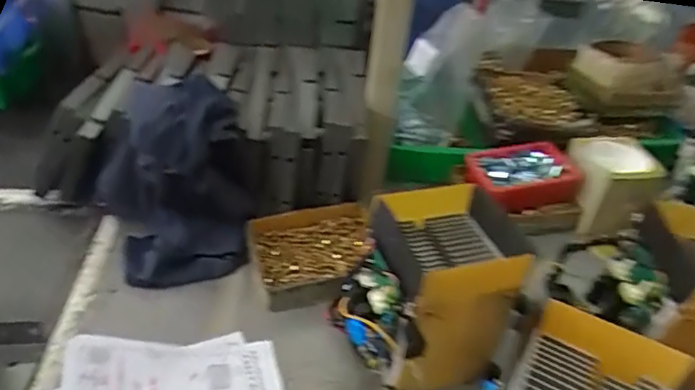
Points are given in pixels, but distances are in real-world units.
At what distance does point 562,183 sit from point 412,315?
1.295ft

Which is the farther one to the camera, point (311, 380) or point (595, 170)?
point (595, 170)

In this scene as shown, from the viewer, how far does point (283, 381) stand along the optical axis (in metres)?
0.595

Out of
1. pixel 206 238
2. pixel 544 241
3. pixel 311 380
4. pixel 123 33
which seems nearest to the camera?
pixel 311 380

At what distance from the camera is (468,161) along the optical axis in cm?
79.7

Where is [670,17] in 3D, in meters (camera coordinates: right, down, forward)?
(0.908, -0.499, 1.529)

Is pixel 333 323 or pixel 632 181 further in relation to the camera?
pixel 632 181

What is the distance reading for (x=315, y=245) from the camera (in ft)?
2.449

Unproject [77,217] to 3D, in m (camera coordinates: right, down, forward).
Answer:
(-0.400, 0.033, 0.807)

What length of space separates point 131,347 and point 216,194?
23.0 centimetres

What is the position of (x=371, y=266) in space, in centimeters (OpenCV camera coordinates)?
(2.4, 7.2, 55.1)

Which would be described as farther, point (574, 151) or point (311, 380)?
point (574, 151)

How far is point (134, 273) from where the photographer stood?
0.699 meters

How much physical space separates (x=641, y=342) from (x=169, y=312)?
1.650ft

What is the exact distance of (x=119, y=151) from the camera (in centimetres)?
74.9

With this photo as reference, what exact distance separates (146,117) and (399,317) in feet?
1.392

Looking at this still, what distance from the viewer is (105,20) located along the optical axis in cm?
126.4

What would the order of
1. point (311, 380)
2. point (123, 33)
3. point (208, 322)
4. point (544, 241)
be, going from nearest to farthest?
point (311, 380)
point (208, 322)
point (544, 241)
point (123, 33)

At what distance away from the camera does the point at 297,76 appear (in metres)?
0.845

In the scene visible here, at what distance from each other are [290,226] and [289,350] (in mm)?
188

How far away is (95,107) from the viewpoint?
2.586ft

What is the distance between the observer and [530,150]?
2.677 feet

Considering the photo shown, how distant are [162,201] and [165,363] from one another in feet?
0.767
